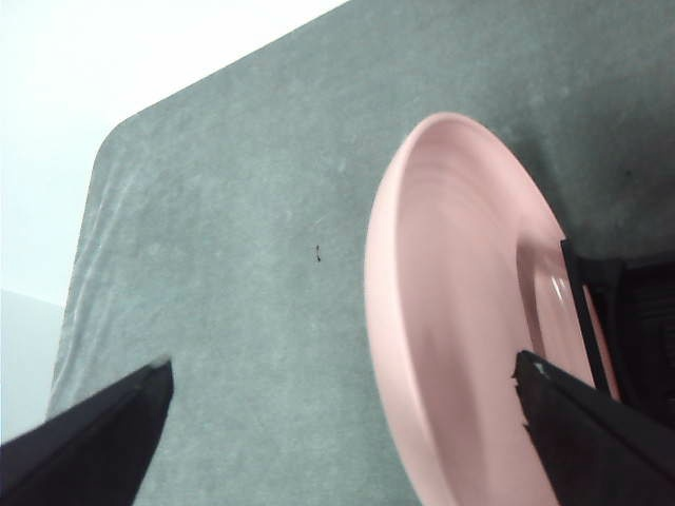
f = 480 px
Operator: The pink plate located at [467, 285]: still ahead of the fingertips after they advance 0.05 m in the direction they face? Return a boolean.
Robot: True
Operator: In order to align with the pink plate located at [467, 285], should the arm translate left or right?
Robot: Right.
